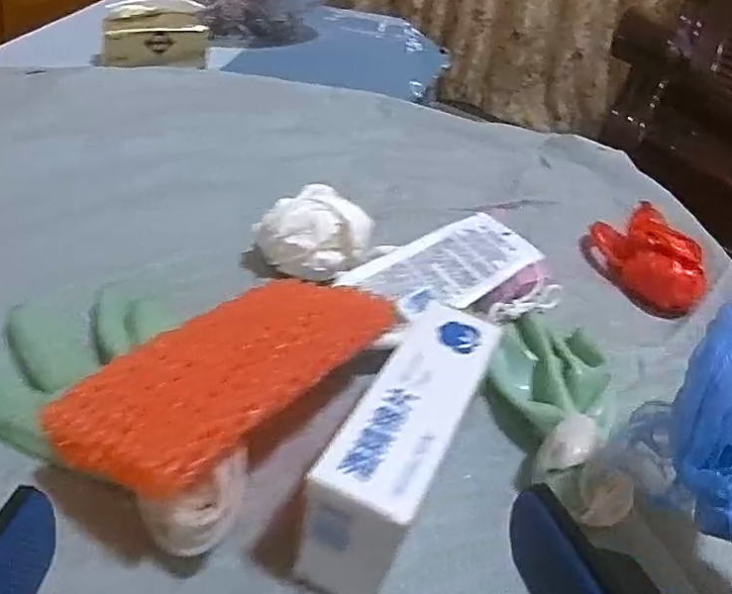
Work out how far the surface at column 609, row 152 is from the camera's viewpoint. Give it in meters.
It's about 0.578 meters away.
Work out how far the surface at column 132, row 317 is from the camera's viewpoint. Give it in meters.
It's about 0.270 meters away.
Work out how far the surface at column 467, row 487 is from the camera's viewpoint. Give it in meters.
It's about 0.234 meters away.
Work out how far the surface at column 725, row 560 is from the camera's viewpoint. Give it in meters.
It's about 0.215 meters away.
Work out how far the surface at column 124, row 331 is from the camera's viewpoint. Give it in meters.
It's about 0.264 meters away.
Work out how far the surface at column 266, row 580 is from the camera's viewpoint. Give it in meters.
It's about 0.187 meters away.
